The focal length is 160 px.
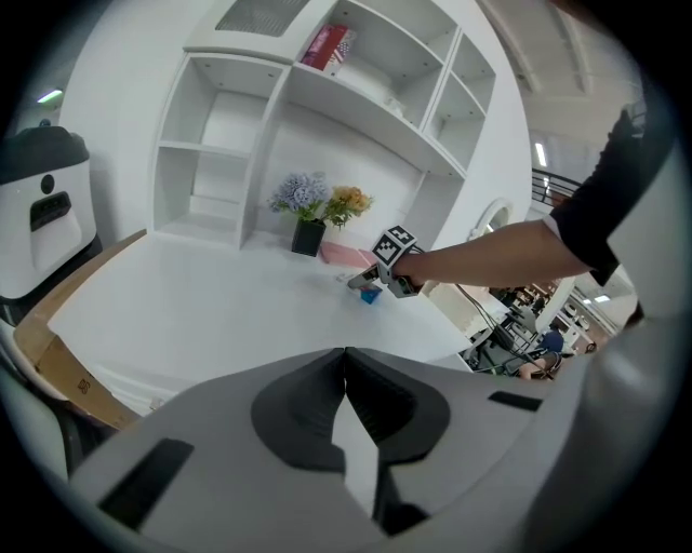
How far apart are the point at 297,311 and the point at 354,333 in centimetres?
12.5

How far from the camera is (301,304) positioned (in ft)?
1.130

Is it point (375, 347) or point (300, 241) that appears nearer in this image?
point (375, 347)

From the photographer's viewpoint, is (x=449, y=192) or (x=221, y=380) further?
(x=449, y=192)

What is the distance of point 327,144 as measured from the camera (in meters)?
0.536

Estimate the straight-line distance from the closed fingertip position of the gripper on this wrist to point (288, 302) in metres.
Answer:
0.255

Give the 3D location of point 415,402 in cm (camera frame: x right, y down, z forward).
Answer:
(2.7, 4.9, 4.8)

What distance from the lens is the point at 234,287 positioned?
11.85 inches

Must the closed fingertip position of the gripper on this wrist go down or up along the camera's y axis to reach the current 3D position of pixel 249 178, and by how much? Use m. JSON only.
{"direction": "up", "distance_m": 0.281}

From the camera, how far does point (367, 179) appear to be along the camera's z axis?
0.658 m

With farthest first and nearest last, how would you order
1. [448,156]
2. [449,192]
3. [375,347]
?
[449,192] > [448,156] > [375,347]

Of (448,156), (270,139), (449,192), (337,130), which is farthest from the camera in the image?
(449,192)

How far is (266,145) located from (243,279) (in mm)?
380

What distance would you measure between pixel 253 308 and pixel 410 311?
17.36 inches

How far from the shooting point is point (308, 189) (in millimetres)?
346

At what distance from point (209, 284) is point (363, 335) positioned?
0.340 m

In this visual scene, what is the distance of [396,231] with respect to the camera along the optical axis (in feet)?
1.151

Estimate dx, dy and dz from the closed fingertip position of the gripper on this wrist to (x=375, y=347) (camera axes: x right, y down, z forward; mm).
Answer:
(57, 102, 202)

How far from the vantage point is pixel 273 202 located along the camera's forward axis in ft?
1.298

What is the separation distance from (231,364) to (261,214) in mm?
558

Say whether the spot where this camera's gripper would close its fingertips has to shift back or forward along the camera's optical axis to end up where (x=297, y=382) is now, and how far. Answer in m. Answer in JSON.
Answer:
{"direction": "back", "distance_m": 0.049}

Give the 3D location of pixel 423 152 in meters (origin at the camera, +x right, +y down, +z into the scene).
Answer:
(0.298, -0.448, 0.496)

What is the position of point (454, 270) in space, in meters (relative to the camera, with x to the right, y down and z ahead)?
(0.209, -0.002, 0.273)

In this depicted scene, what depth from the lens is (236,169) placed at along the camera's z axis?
0.472 m

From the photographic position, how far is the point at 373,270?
39.7 centimetres

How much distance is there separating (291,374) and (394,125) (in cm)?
63.5
